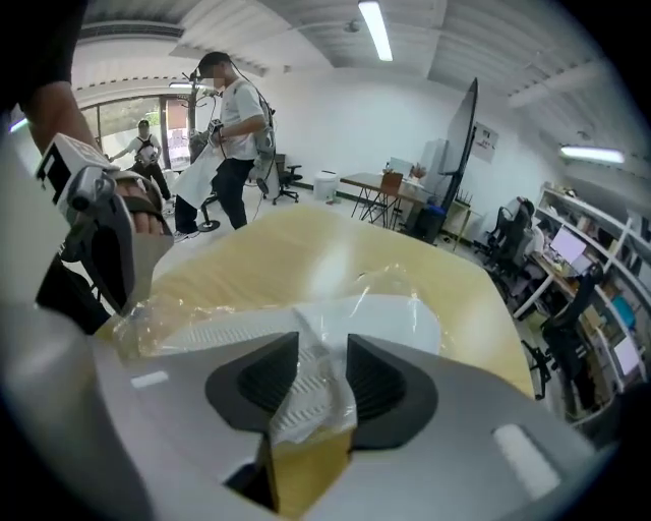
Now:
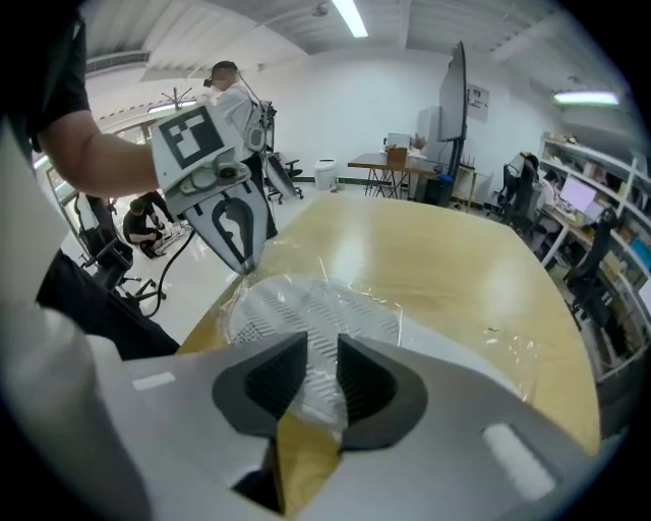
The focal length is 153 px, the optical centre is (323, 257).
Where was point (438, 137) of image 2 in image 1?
[439, 170]
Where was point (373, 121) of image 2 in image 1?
[381, 143]
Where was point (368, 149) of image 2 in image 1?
[368, 169]
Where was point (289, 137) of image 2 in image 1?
[297, 142]
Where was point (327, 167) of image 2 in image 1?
[327, 178]
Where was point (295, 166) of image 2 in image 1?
[296, 171]
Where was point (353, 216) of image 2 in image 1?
[306, 230]
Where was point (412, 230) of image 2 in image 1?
[358, 255]
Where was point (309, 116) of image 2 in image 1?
[321, 126]
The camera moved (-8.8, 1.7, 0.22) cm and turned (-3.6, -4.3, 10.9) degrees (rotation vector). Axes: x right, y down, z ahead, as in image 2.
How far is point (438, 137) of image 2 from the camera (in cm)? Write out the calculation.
In image 1: (439, 170)
Lens distortion: too large to triangulate
Estimated depth ≈ 142.5 cm
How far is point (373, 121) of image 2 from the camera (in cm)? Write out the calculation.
In image 1: (381, 143)
Lens distortion: too large to triangulate
Estimated depth ≈ 207.2 cm
